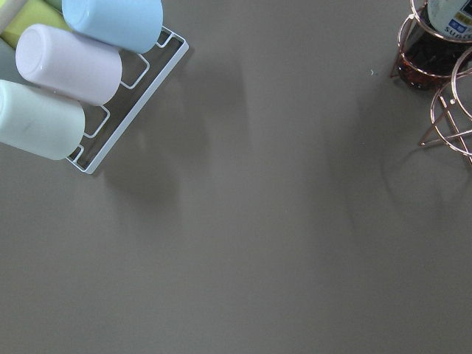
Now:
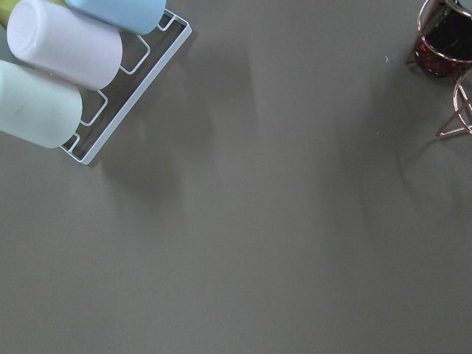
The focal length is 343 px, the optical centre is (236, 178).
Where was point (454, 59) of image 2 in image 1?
[433, 74]
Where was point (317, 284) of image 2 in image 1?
[306, 286]
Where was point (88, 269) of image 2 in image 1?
[92, 273]
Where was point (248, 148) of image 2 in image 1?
[241, 158]
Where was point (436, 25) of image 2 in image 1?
[414, 42]
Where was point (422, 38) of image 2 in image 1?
[402, 55]
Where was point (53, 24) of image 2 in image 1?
[57, 47]
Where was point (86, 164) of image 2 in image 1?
[90, 174]
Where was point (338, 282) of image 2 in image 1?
[325, 284]
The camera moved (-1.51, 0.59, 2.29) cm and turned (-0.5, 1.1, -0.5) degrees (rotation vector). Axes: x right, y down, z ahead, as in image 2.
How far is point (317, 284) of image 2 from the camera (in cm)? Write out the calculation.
Same point in image 1: (306, 286)
Lens distortion: small
Corrected for the turn = (306, 286) rotated by (0.5, -1.1, 0.5) degrees = (298, 283)
Shift in x = 298 - 317 = -19 px
Pixels from centre = 298 - 236 = 62 px
Depth = (focal length * move right - pixels from centre * move ahead) / shift = (343 * (-1.51) - 62 * 2.29) / (-19) = (-517.93 - 141.98) / (-19) = -659.91 / (-19) = 34.7 cm
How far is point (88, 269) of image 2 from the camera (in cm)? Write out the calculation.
Same point in image 1: (92, 273)
Lens distortion: small
Corrected for the turn = (92, 273) rotated by (0.5, -1.1, 0.5) degrees = (84, 269)
Shift in x = 84 - 88 = -4 px, too small to triangulate
Estimated depth ~ 41.0 cm
